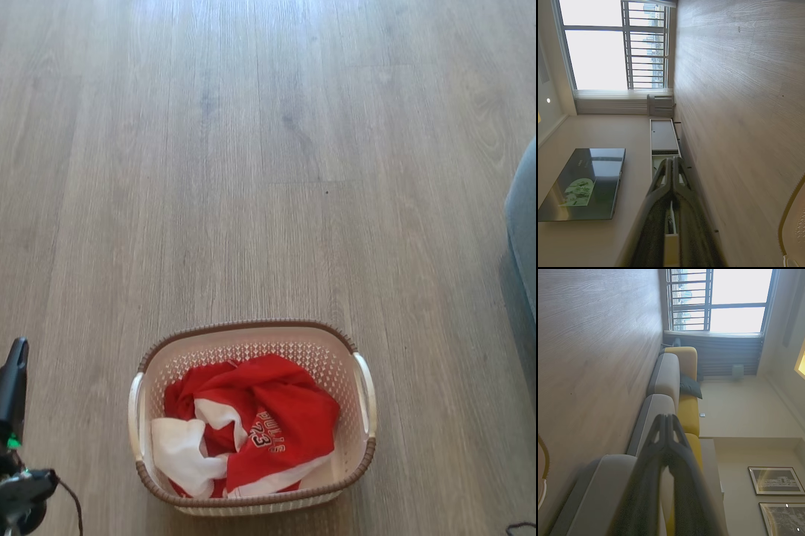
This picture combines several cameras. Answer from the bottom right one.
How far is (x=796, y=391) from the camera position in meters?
3.395

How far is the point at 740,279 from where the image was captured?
3.530 meters

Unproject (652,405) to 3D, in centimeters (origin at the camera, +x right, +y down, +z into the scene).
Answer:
(-18.8, 3.4, 177.2)

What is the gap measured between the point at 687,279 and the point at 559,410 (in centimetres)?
370.7

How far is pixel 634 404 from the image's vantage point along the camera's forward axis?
1659mm

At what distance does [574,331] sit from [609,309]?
0.445 metres

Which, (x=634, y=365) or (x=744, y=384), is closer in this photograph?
(x=634, y=365)

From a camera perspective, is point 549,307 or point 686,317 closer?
point 549,307

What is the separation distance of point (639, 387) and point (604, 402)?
29.95 inches

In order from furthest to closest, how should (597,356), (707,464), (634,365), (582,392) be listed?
(707,464)
(634,365)
(597,356)
(582,392)

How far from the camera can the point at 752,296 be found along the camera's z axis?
3.753 metres

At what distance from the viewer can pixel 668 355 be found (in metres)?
2.809

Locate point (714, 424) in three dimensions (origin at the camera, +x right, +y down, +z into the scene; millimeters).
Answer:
(696, 363, 2962)

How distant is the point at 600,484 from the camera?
0.698m

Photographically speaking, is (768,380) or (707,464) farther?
(768,380)

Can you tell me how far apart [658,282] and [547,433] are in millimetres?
3247

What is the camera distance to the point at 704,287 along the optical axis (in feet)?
11.508

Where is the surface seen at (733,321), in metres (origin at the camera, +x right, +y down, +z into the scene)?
(1.397, -1.831, 4.035)

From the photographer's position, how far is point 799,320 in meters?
3.392

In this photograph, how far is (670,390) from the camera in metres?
2.079

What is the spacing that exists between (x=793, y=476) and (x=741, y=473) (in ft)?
2.398

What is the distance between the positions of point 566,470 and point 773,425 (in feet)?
10.019

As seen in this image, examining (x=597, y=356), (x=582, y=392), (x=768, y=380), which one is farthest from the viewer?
(x=768, y=380)
